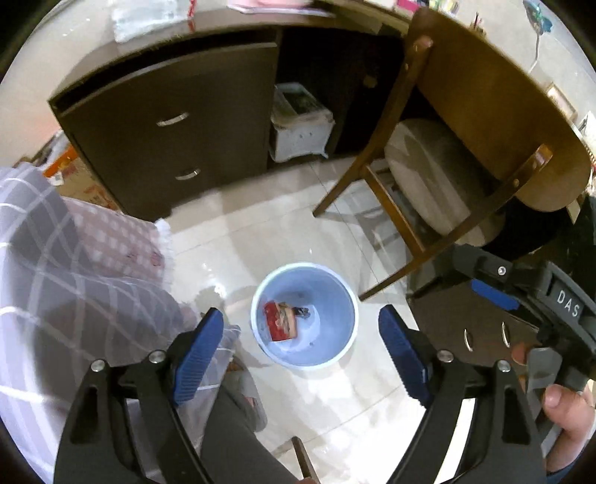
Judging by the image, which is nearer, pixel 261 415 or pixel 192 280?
pixel 261 415

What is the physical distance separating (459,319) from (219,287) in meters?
0.81

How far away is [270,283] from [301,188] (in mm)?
529

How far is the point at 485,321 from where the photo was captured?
0.48m

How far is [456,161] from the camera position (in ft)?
1.82

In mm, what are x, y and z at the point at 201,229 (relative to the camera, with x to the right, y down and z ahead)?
(-363, -75, 791)

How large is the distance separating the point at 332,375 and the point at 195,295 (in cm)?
53.3

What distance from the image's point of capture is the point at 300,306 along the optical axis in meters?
0.69

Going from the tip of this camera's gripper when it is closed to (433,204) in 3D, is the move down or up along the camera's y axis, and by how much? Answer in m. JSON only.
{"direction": "up", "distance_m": 0.145}

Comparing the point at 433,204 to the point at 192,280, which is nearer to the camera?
the point at 433,204

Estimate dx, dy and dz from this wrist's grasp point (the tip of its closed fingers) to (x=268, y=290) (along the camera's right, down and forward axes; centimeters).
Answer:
(-7.6, 6.5, 42.0)

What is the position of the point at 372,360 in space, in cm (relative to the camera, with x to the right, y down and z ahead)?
(26.3, 39.9, 72.8)

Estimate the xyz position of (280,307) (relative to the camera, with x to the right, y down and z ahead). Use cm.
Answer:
(-5.7, 16.9, 65.5)

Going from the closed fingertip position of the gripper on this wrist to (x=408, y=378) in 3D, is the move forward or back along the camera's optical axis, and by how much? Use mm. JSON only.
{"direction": "back", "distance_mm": 61}

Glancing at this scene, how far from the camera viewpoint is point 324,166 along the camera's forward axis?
1.00 m

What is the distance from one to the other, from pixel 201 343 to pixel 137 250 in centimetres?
28.4

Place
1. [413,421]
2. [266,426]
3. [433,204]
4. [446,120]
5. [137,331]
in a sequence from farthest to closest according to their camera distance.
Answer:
[413,421], [266,426], [433,204], [446,120], [137,331]

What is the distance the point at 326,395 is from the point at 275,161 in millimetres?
895

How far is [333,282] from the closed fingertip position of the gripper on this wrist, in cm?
43.3

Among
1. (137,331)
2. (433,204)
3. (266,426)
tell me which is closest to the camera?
(137,331)

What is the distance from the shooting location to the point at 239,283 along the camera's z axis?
747 mm

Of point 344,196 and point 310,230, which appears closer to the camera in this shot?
point 310,230

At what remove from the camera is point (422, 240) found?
1.797 ft

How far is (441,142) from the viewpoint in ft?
1.89

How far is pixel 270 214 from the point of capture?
861 millimetres

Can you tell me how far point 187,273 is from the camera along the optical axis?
726 mm

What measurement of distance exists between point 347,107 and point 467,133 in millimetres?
572
